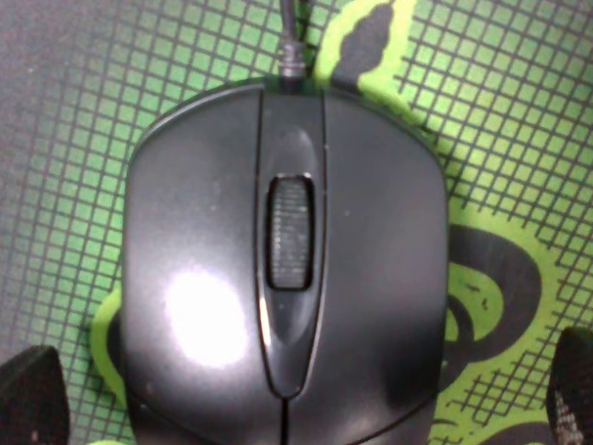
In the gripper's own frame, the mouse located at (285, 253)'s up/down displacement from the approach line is 3cm up.
